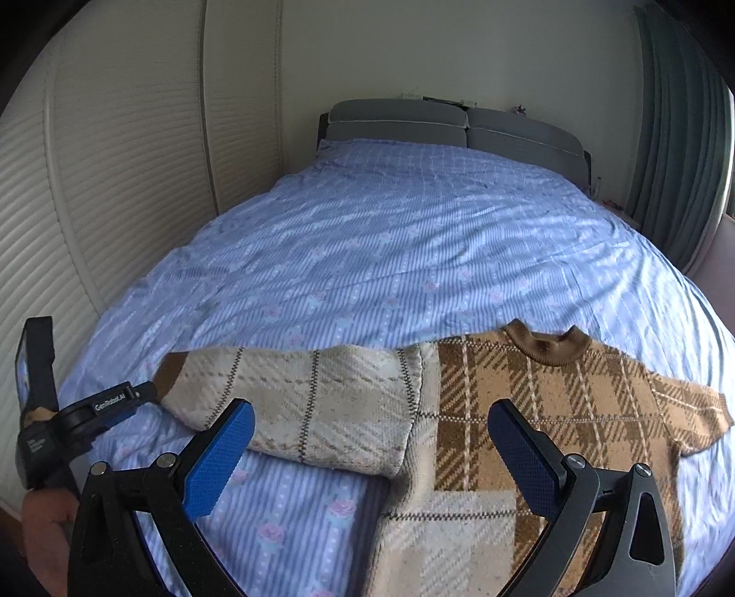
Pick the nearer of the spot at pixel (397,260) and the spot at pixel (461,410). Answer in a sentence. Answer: In the depth comparison of the spot at pixel (397,260) and the spot at pixel (461,410), the closer one is the spot at pixel (461,410).
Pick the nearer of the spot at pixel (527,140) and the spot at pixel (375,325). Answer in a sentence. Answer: In the depth comparison of the spot at pixel (527,140) and the spot at pixel (375,325), the closer one is the spot at pixel (375,325).
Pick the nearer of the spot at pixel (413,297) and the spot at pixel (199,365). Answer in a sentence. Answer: In the depth comparison of the spot at pixel (413,297) and the spot at pixel (199,365), the closer one is the spot at pixel (199,365).
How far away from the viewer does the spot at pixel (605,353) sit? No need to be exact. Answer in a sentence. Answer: The spot at pixel (605,353) sits 29 centimetres from the camera.
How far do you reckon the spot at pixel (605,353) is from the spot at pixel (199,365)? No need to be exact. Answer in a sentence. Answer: The spot at pixel (605,353) and the spot at pixel (199,365) are 54 centimetres apart.
